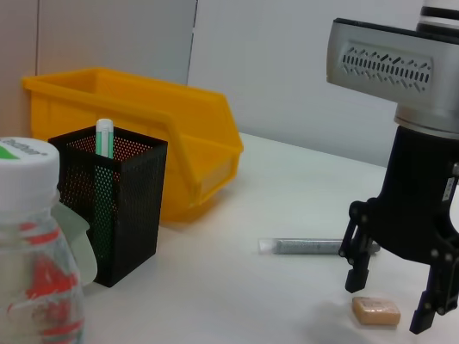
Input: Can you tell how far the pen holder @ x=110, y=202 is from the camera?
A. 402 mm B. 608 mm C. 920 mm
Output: A.
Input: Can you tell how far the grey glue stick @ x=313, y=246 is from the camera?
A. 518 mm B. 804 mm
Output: A.
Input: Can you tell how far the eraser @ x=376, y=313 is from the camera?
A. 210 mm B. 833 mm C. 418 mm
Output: C.
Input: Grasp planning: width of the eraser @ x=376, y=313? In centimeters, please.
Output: 2.2 cm
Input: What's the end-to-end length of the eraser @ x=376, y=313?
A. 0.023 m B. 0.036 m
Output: B.
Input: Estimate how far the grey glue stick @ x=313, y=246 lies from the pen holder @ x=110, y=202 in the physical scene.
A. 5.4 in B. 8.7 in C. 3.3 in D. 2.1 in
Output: B.
